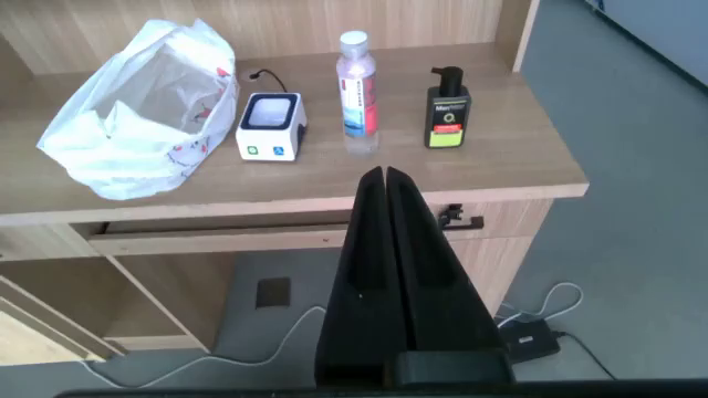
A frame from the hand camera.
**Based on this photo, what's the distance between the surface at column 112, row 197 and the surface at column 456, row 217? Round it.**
53 cm.

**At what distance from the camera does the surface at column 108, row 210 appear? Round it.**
52 cm.

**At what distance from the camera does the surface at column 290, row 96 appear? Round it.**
62 cm.

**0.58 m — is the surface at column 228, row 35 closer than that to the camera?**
No.

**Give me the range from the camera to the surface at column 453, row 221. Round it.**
61 cm.

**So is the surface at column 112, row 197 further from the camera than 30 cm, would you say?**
Yes.

